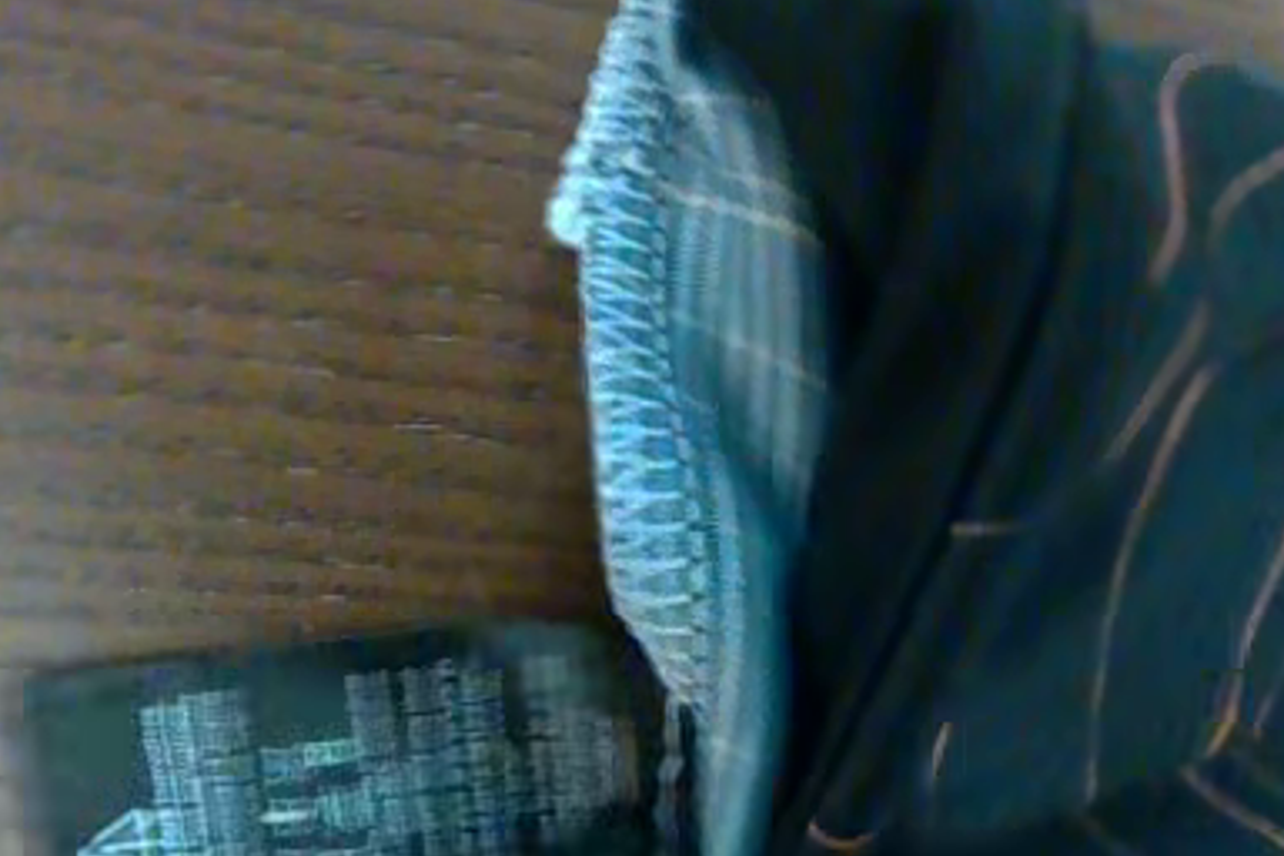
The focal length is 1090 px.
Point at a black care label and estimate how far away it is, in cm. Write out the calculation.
Pixel: (305, 800)
Edge pixels: (40, 855), (658, 761)
Size in the image = √((658 - 40)² + (855 - 761)²) = 625 px
Actual size ≈ 5.0 cm
Depth = focal length · actual size / size in the image = 1090 · 5.0 / 625 = 8.7 cm
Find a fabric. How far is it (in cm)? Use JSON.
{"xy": [677, 215], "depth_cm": 8.7}
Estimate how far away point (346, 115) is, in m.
0.08
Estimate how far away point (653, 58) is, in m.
0.09
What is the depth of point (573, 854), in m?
0.08
